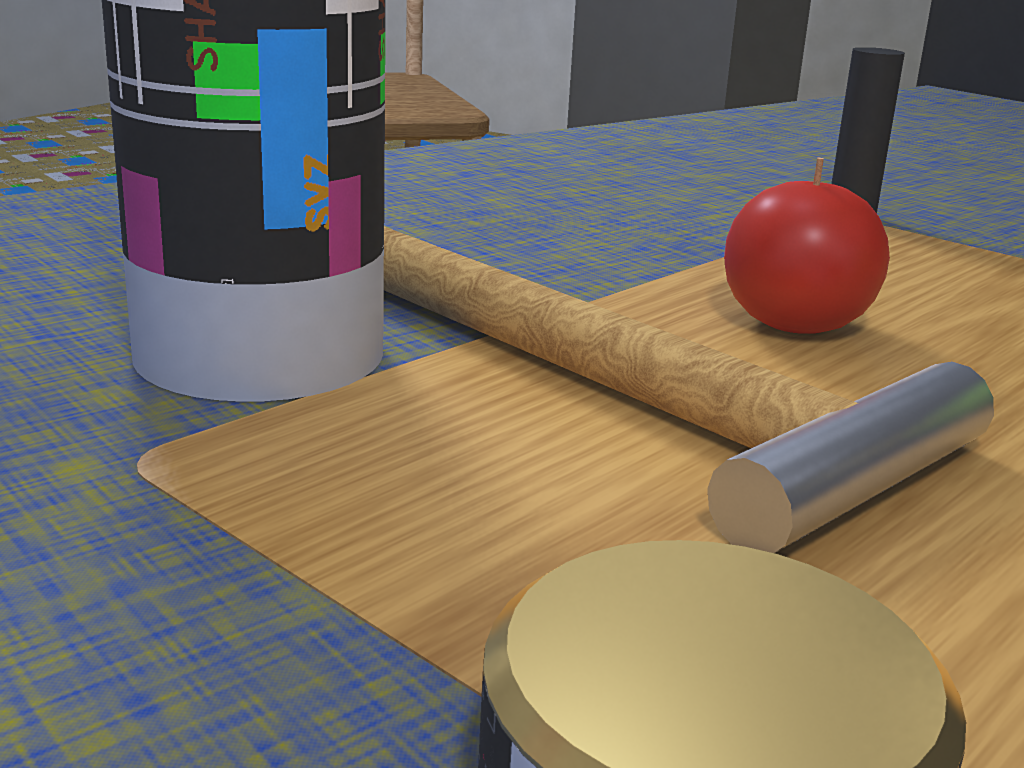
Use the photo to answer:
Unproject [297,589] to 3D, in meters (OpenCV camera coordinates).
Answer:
(-0.052, 0.050, 0.286)

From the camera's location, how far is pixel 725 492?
1.020 ft

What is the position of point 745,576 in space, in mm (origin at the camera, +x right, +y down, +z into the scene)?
(46, 38, 234)

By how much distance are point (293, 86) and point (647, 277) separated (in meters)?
0.223

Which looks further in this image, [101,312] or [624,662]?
[101,312]

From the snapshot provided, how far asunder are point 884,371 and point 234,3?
0.260 metres

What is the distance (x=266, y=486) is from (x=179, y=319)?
7.6 centimetres

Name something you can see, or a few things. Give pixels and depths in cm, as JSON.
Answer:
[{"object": "cylinder", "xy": [867, 121], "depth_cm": 61.1}]

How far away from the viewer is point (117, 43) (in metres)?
0.353

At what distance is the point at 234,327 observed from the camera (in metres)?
0.373

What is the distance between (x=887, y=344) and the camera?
462 millimetres

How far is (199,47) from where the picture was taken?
1.113ft

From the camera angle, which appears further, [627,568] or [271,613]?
[271,613]

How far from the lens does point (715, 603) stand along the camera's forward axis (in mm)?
225

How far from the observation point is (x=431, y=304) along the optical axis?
45.5cm

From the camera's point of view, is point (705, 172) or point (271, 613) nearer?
point (271, 613)

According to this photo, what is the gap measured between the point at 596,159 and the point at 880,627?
562mm

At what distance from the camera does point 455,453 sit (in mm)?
356
